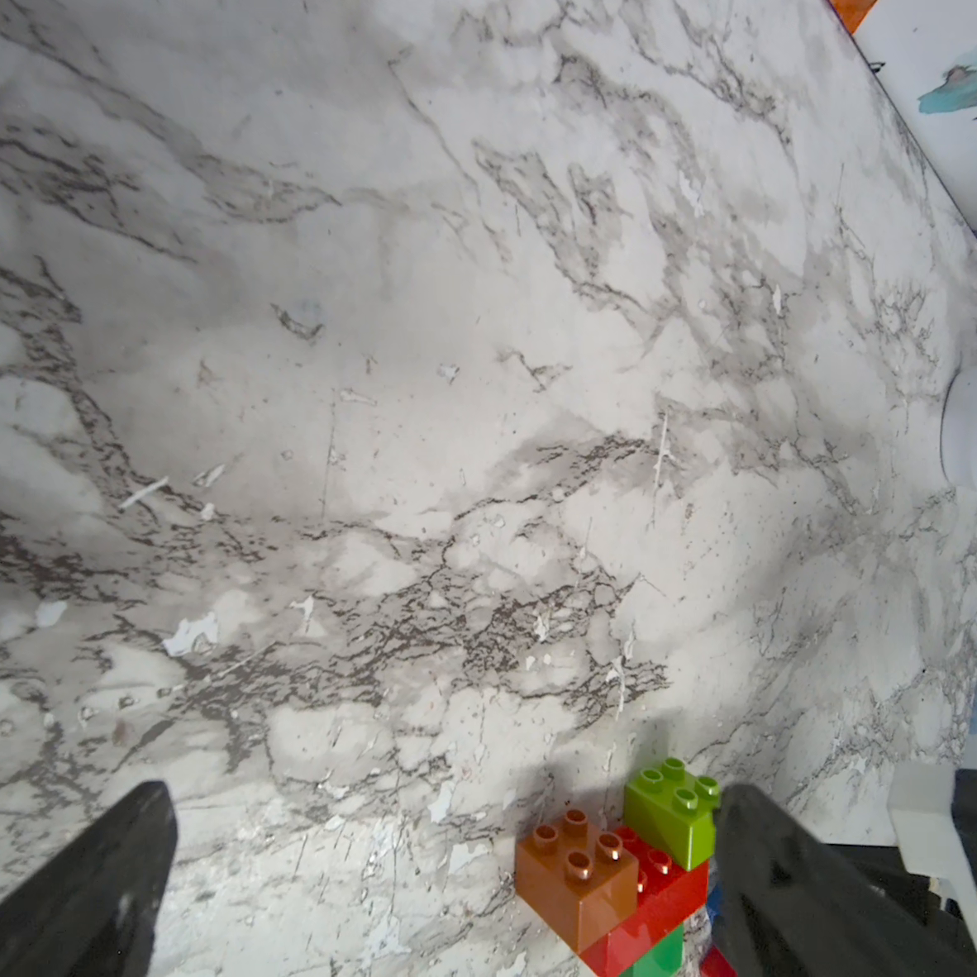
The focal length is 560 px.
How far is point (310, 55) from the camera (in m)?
0.146
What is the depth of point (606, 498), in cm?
22.4
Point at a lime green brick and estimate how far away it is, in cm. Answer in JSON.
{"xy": [674, 803], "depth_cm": 22.5}
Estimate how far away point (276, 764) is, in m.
0.157
